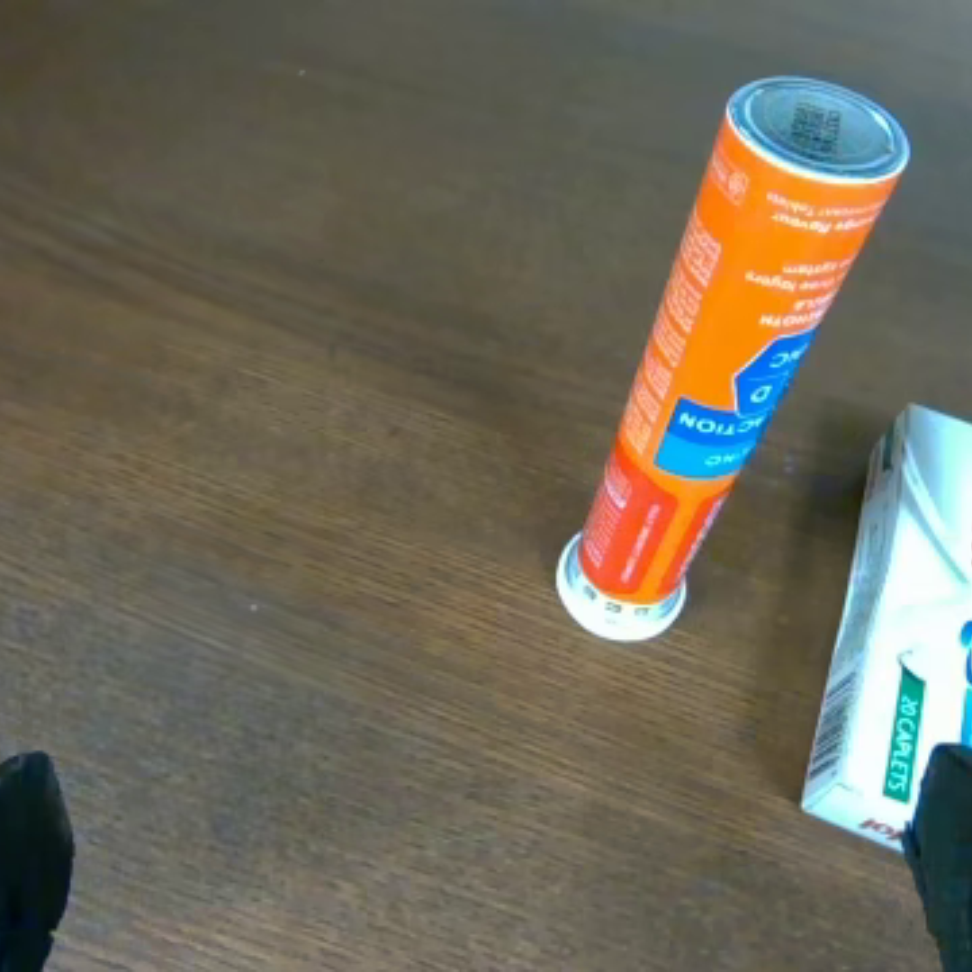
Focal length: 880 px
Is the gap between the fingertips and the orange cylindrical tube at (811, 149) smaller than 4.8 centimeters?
nope

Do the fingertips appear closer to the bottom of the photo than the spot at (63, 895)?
nope

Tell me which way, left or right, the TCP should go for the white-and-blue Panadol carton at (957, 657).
right

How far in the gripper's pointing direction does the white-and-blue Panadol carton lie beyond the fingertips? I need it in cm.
9.7 centimeters

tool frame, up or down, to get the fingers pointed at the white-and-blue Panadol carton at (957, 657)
down

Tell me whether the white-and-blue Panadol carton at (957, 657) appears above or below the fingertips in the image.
above

